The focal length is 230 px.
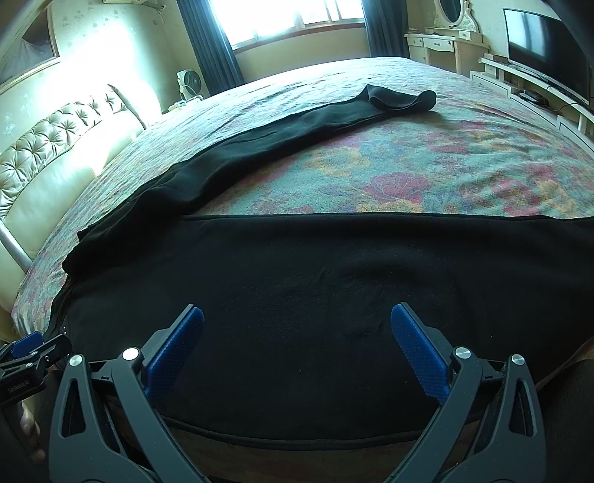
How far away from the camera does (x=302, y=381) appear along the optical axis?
0.120 metres

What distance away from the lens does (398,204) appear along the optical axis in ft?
0.655

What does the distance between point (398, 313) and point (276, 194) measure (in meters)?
0.196

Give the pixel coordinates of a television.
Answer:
(546, 44)

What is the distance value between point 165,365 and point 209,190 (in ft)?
0.866

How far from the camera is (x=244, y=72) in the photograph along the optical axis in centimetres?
259.0

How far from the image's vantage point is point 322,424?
0.099 meters

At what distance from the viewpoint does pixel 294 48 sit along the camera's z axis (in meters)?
2.350

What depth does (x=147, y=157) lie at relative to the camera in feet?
2.066

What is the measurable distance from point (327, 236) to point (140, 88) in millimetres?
2109

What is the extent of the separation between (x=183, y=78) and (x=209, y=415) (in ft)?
10.007

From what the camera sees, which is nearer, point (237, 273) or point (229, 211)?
point (237, 273)

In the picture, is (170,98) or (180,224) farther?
(170,98)

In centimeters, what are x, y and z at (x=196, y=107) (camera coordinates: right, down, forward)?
(-63.4, -83.6, 116.2)

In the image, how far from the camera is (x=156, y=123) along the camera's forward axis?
50.18 inches

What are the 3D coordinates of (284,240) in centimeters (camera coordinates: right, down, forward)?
(-1.0, 0.1, 20.4)

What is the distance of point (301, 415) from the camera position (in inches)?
4.14

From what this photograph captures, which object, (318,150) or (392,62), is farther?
(392,62)
